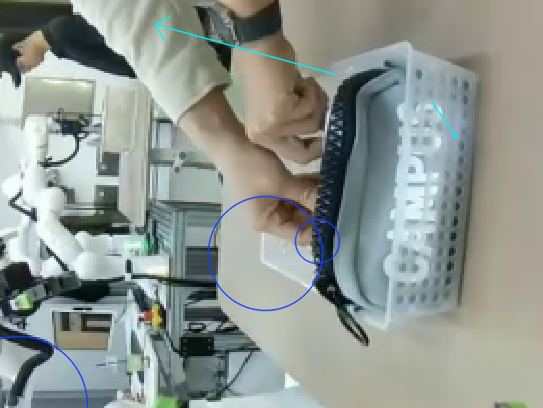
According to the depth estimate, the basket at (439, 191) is 41.9 cm from the camera.
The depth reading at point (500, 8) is 39.9 cm.
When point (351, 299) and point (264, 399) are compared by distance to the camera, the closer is point (351, 299).
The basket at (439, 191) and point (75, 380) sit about 511.1 cm from each other.
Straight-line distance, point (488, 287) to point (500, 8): 21.6 cm.
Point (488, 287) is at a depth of 40.6 cm.
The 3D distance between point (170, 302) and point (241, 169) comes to 164.4 cm.
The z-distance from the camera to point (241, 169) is 54.6 cm.
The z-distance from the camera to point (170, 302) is 210.1 cm.
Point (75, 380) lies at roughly 486.7 cm from the camera.
